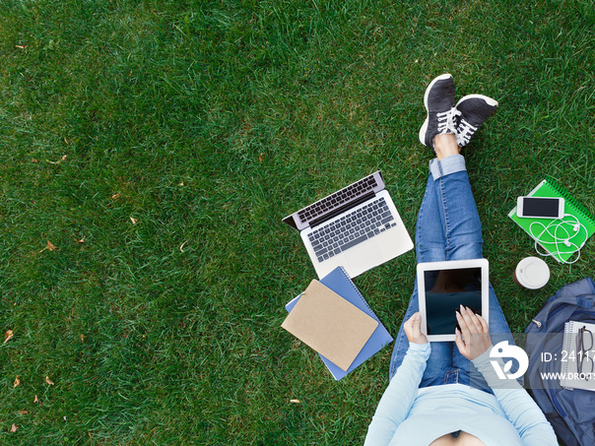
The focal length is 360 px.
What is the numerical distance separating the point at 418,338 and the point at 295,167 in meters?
1.87

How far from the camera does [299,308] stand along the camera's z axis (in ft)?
10.7

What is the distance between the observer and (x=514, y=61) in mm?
3252

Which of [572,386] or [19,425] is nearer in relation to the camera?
[572,386]

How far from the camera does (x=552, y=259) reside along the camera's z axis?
3107 mm

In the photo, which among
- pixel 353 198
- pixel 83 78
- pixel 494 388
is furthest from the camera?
pixel 83 78

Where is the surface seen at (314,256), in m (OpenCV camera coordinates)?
(0.16, 0.30, 3.23)

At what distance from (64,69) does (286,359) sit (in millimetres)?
3784

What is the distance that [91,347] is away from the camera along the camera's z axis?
3.56 metres

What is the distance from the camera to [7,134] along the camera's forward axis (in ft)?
12.9

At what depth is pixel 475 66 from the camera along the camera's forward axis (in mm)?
3301

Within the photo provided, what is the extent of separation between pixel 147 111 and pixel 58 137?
1.00 m

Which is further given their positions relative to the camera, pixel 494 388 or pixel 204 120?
pixel 204 120

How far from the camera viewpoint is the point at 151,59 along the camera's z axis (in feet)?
12.2

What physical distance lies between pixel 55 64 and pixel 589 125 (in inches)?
211

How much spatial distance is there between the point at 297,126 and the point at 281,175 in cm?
52

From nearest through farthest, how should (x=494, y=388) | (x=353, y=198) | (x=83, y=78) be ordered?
(x=494, y=388) → (x=353, y=198) → (x=83, y=78)

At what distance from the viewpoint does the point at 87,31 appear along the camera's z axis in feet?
12.6

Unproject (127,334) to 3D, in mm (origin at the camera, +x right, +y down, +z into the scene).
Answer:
(-1638, 1077, 3525)

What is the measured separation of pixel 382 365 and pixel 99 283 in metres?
2.85

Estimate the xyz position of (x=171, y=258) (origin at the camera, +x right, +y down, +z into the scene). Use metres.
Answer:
(-1.23, 0.35, 3.55)

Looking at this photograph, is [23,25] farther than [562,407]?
Yes

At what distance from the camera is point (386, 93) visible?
11.2ft
